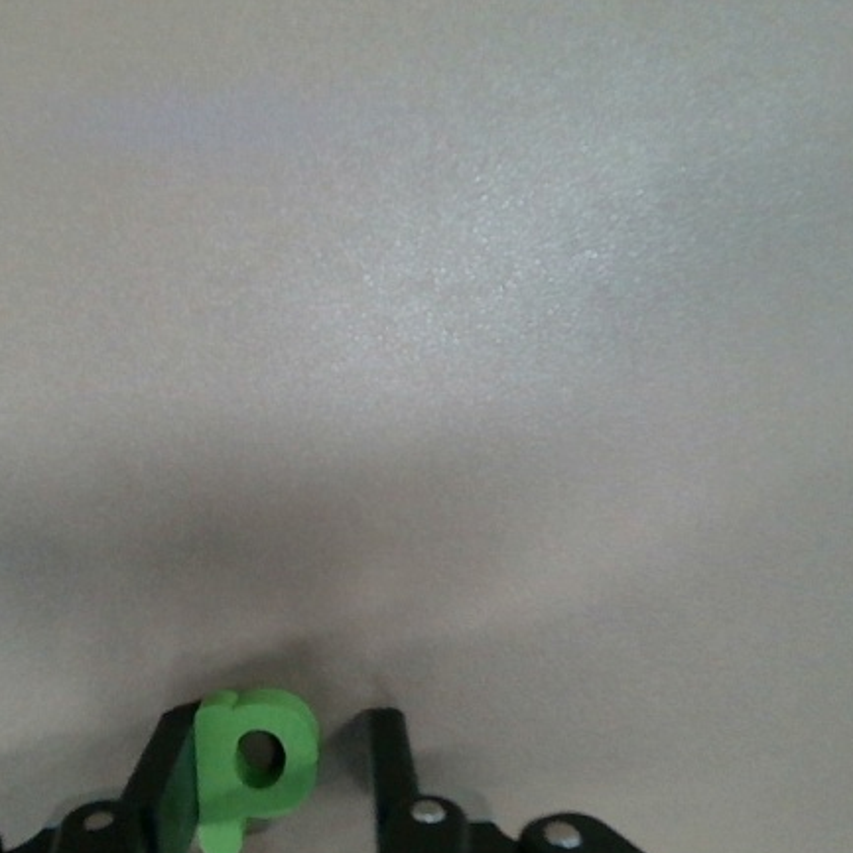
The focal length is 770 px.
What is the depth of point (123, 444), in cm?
14.9
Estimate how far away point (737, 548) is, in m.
0.152
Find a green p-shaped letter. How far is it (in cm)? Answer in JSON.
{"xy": [241, 788], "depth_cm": 14.4}
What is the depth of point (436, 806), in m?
0.117
